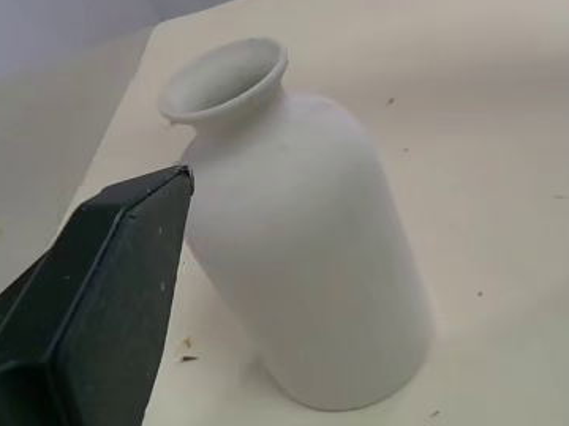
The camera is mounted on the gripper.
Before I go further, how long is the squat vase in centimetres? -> 14.8
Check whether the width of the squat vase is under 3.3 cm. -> No.
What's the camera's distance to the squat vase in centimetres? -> 19.9
